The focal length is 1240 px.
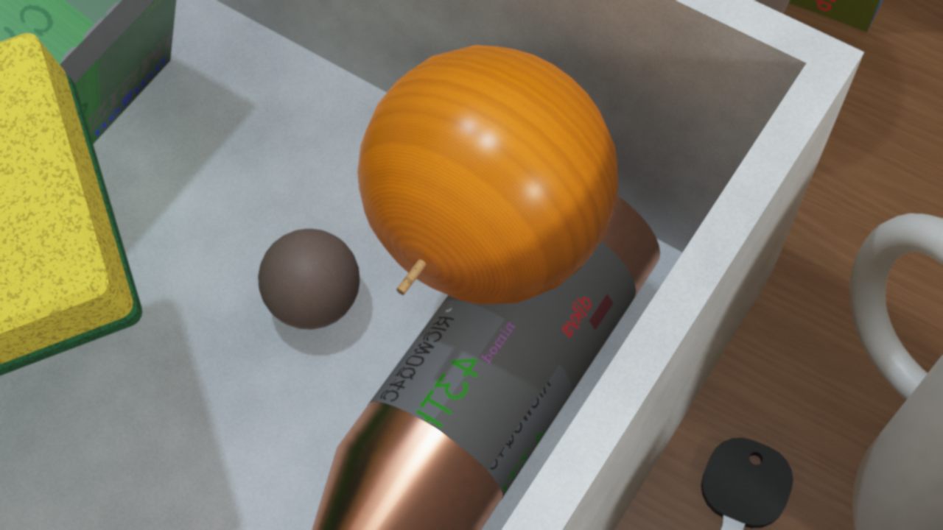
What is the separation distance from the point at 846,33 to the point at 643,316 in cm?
22.6

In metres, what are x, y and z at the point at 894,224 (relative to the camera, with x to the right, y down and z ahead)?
(0.109, -0.011, 0.322)

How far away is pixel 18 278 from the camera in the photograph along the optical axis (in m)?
0.28

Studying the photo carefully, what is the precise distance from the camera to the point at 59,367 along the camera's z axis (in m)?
0.40

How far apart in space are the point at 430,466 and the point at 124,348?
0.12 meters

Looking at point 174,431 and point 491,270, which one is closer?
point 491,270

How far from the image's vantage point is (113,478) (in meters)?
0.38

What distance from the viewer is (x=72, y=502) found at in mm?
376

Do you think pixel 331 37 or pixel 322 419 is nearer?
pixel 322 419

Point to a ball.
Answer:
[309,279]

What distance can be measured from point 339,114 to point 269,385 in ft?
0.34

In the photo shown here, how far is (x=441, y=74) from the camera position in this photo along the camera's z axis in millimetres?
311

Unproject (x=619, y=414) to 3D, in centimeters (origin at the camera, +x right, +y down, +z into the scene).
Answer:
(3.1, 3.1, 26.1)

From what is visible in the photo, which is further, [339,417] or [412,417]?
[339,417]

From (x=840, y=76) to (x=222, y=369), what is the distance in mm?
209

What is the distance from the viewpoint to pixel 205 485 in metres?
0.38

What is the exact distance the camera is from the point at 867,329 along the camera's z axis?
0.36 meters

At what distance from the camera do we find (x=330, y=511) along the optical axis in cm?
33.5
